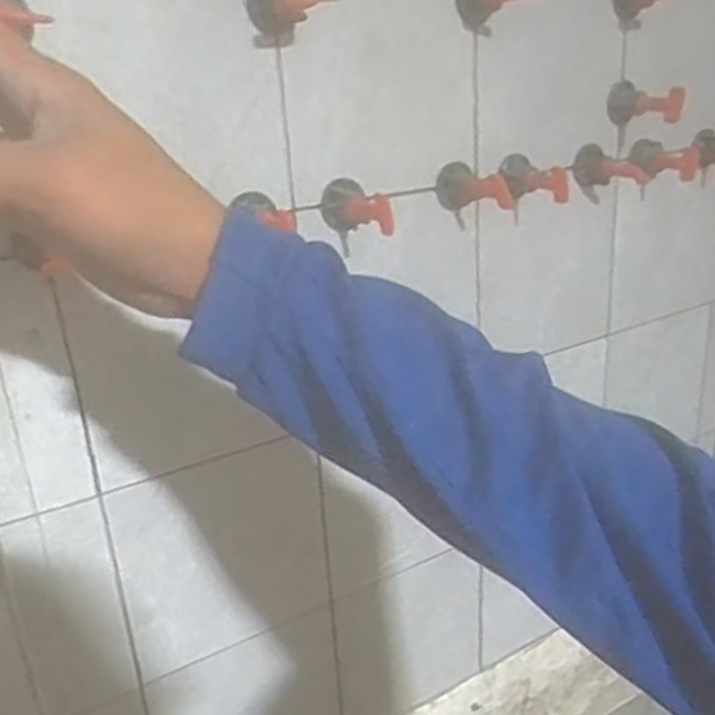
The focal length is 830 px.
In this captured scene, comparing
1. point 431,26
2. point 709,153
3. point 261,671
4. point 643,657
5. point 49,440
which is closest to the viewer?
point 643,657

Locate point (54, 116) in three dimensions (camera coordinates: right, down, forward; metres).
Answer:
(-0.105, -0.083, 0.302)

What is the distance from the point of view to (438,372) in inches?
12.45

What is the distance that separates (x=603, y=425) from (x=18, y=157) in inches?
9.24

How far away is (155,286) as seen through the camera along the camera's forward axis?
0.32 metres

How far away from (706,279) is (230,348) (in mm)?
619

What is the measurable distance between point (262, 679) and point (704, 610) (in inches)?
16.42

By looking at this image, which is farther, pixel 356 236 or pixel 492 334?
pixel 492 334

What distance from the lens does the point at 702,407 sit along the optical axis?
2.792 feet

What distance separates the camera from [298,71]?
51.4 centimetres

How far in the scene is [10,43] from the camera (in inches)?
11.98

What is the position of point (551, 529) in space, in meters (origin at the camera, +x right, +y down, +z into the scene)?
(0.073, 0.064, 0.303)

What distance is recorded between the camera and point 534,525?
304mm

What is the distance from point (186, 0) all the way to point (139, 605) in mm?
368

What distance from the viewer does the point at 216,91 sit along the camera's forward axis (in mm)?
490

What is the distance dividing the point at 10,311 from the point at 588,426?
1.028 ft

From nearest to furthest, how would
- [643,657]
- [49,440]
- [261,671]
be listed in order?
[643,657] < [49,440] < [261,671]

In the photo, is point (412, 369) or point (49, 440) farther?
point (49, 440)

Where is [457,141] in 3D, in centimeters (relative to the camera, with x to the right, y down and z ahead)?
(7.1, -15.1, 59.2)

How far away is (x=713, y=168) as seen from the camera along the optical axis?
0.75m

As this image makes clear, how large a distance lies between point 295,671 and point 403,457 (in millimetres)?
387

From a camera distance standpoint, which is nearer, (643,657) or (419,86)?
(643,657)

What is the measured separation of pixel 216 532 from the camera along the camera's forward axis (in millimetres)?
559
